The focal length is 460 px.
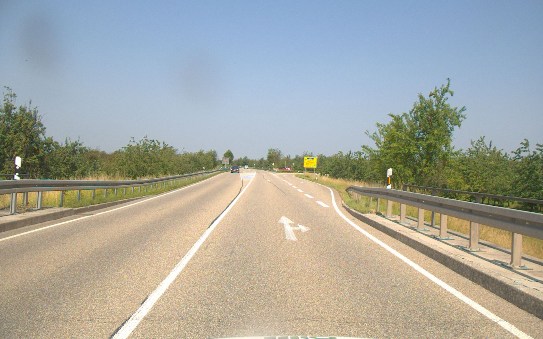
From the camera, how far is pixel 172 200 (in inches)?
762

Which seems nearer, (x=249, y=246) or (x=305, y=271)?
(x=305, y=271)

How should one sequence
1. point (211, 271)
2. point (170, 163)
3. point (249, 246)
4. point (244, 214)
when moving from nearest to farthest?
point (211, 271) → point (249, 246) → point (244, 214) → point (170, 163)

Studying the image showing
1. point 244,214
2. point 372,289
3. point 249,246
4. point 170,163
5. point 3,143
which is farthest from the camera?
point 170,163

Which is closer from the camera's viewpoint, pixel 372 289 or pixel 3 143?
pixel 372 289

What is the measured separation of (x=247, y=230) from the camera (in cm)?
1057

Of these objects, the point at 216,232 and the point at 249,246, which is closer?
the point at 249,246

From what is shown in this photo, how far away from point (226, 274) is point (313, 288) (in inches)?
51.7

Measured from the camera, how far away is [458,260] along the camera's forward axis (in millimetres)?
7023

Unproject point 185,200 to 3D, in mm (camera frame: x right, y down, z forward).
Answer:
(-3832, 1353, 19395)

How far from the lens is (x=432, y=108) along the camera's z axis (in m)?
24.1

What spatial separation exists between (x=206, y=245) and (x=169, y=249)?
0.75 m

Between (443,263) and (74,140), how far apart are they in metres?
37.2

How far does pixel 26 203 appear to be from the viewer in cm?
1296

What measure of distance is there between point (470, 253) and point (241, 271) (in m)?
3.66

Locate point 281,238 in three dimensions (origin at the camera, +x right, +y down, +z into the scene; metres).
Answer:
(0.11, 1.43, 9.51)

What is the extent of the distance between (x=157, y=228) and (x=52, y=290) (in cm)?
501

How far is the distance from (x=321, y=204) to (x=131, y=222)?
8.87 meters

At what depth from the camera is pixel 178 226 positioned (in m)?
11.0

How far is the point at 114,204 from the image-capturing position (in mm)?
17067

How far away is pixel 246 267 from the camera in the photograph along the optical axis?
6887 millimetres

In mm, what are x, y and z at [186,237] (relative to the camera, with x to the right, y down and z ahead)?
(-1812, 1378, 9285)

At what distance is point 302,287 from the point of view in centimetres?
595
